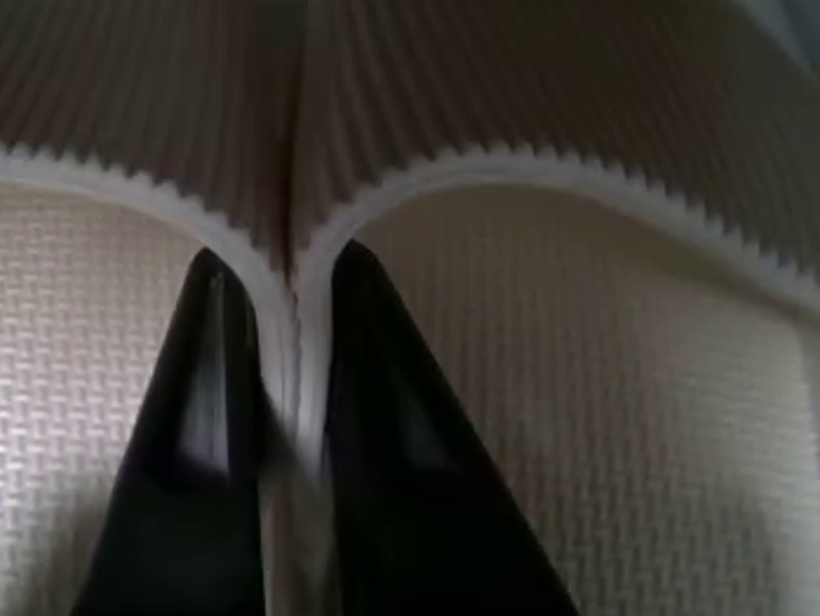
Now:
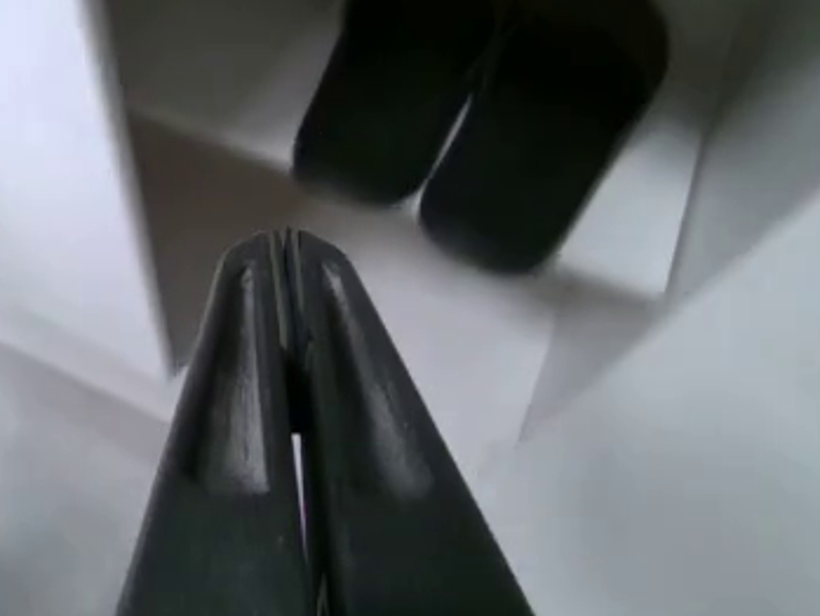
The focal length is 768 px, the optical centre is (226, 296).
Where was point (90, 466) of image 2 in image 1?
out of view
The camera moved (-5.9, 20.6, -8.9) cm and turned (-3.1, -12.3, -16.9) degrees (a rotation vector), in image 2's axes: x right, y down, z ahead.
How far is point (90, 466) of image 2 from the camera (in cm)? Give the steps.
Match in image 1: out of view, so can't triangulate
Depth by eye ≈ 69.0 cm
